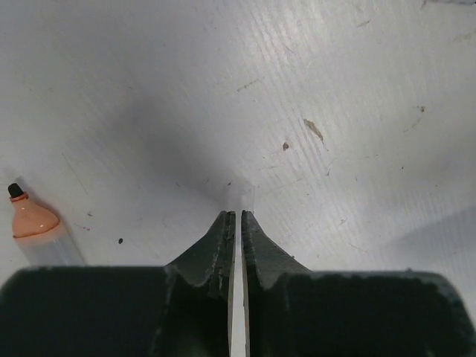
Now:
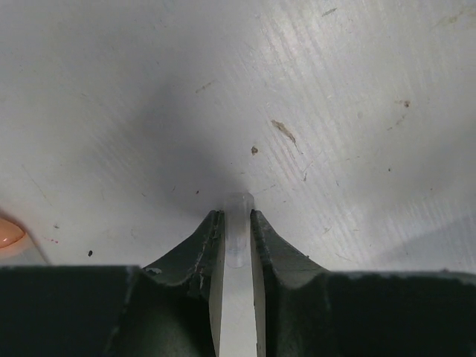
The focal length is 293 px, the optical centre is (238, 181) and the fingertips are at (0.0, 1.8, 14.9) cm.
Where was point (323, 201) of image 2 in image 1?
[342, 194]
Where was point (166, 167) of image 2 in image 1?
[203, 160]
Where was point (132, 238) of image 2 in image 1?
[163, 226]
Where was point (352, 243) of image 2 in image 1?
[364, 234]
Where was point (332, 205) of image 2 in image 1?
[350, 199]
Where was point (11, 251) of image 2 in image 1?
[48, 238]
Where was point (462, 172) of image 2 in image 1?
[464, 172]
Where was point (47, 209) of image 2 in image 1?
[83, 197]
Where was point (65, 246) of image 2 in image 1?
[96, 234]
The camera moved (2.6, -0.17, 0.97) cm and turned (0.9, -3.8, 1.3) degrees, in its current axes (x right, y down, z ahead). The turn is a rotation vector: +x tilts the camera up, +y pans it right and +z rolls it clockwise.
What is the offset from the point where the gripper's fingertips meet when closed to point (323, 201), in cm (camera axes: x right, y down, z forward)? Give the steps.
In image 1: (342, 194)
Lens distortion: small
Corrected for the turn = (342, 194) rotated by (-0.9, 3.8, -1.3) degrees = (365, 196)
Parallax in x = 365 - 323 = 42 px
Pixels from centre = 365 - 238 = 127 px
Depth = (focal length * move right - pixels from centre * move ahead) / parallax = (293 * 2.6 - 127 * 0.97) / 42 = (761.8 - 123.19) / 42 = 638.61 / 42 = 15.2 cm
Right of the camera = (x - centre x) * depth / focal length = (323 - 238) * 15.2 / 293 = 4.4 cm
Down from the camera = (y - centre y) * depth / focal length = (201 - 181) * 15.2 / 293 = 1.0 cm
Offset = (right, down, depth) - fingertips = (4.4, 1.0, 15.2) - (0.0, 1.8, 14.9) = (4.4, -0.8, 0.3) cm
Between the fingers? maybe
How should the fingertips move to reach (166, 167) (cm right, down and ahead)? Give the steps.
In image 1: (203, 160)
Lens distortion: small
Corrected for the turn = (203, 160) rotated by (-0.9, 3.8, -1.3) degrees = (222, 165)
Parallax in x = 222 - 166 = 56 px
Pixels from centre = 222 - 238 = -16 px
Depth = (focal length * move right - pixels from centre * move ahead) / parallax = (293 * 2.6 - (-16) * 0.97) / 56 = (761.8 - (-15.52)) / 56 = 777.32 / 56 = 13.9 cm
Right of the camera = (x - centre x) * depth / focal length = (166 - 238) * 13.9 / 293 = -3.4 cm
Down from the camera = (y - centre y) * depth / focal length = (167 - 181) * 13.9 / 293 = -0.7 cm
Offset = (right, down, depth) - fingertips = (-3.4, -0.7, 13.9) - (0.0, 1.8, 14.9) = (-3.4, -2.5, -1.0) cm
Between the fingers? no
